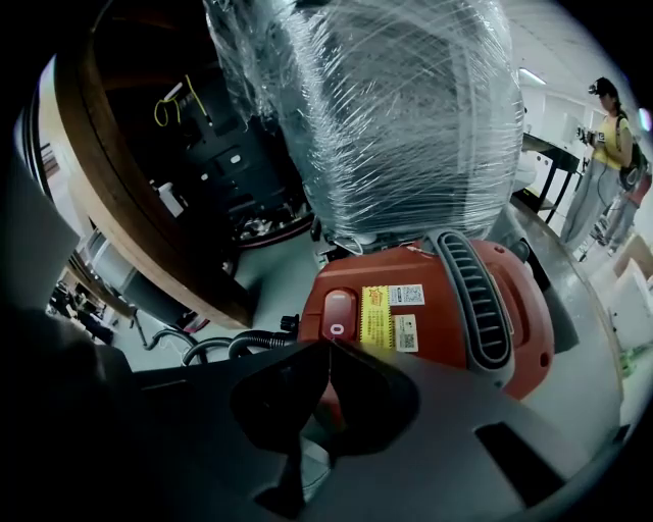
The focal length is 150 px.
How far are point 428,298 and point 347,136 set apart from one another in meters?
0.274

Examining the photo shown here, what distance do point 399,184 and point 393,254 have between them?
0.202 metres

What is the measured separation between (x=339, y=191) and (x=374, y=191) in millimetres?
74

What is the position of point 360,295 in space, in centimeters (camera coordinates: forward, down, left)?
(15.4, 3.3, -3.2)

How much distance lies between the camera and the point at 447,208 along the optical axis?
1.057 feet

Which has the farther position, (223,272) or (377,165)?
(223,272)

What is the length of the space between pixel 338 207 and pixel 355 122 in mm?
177

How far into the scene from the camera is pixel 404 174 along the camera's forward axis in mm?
265

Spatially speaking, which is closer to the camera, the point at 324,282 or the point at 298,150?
the point at 324,282

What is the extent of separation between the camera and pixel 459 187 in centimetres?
27.8

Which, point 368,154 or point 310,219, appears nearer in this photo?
point 368,154

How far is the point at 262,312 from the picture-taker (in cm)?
70.0

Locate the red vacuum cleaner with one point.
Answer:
[460,297]

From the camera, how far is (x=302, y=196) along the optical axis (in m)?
1.000

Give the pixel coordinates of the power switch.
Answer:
(338, 312)

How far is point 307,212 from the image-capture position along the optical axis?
3.264ft

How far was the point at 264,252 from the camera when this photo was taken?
3.230 feet

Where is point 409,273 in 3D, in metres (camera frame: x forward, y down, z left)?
(0.145, 0.011, -0.081)

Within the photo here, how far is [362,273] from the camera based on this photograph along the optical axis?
16.6 centimetres
